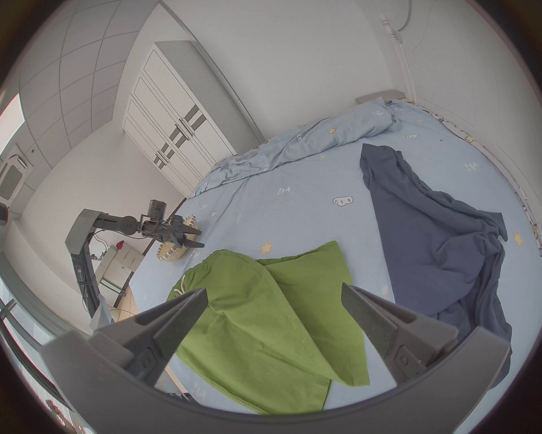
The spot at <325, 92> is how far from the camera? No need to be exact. 109 centimetres
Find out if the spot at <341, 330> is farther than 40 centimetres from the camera No
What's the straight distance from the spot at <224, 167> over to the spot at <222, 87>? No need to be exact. 114 centimetres
